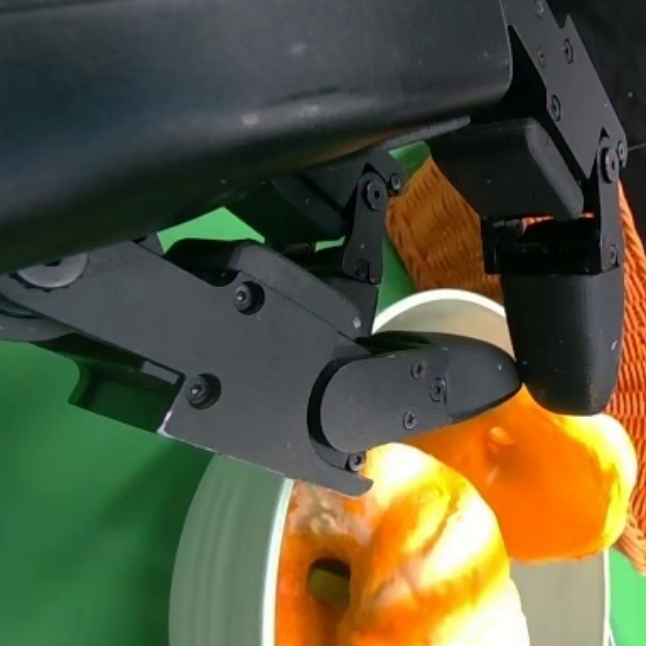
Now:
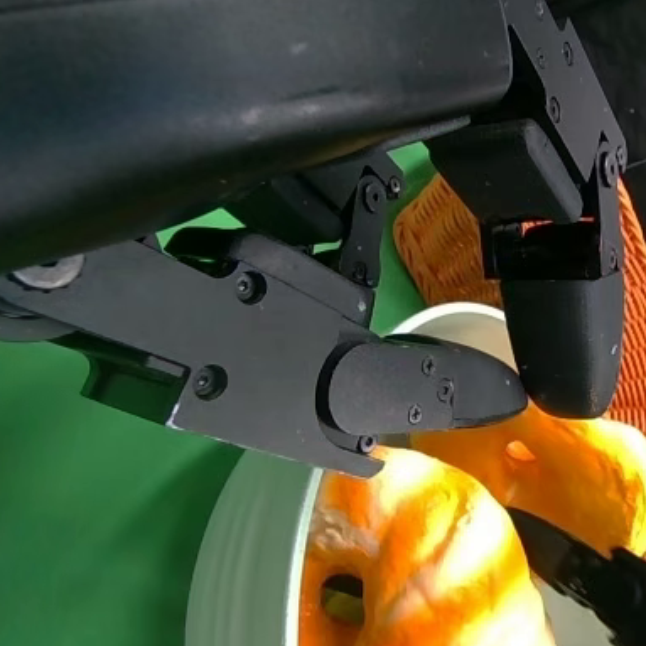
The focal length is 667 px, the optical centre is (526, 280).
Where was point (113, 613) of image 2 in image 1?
[100, 582]
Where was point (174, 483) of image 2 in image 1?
[161, 458]
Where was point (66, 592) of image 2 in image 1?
[54, 562]
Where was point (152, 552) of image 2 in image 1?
[138, 525]
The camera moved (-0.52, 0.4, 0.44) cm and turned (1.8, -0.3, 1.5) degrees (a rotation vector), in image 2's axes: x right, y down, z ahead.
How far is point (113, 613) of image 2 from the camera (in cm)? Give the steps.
Same point in image 1: (100, 582)
Lens distortion: too large to triangulate
Depth ≈ 20.6 cm
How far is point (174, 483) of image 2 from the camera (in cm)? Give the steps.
Same point in image 1: (161, 458)
Lens distortion: small
Corrected for the turn = (161, 458) rotated by (-1.8, 0.3, -1.5) degrees = (167, 490)
Shift in x = 167 - 174 = -7 px, too small to triangulate
Depth ≈ 23.4 cm
